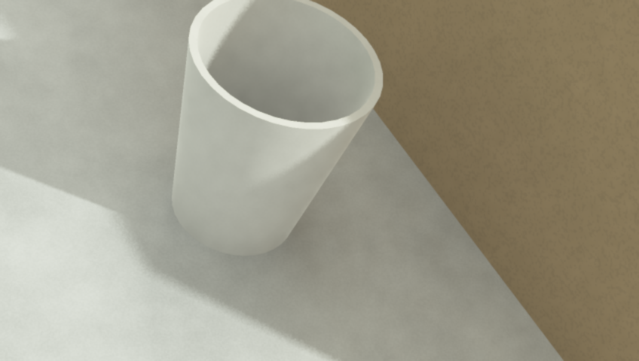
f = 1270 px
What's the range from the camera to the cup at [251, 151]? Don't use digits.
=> forty-four centimetres
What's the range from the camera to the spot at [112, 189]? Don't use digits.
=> fifty centimetres
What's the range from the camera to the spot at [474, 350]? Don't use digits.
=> forty-nine centimetres
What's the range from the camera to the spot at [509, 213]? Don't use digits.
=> fifty-one centimetres
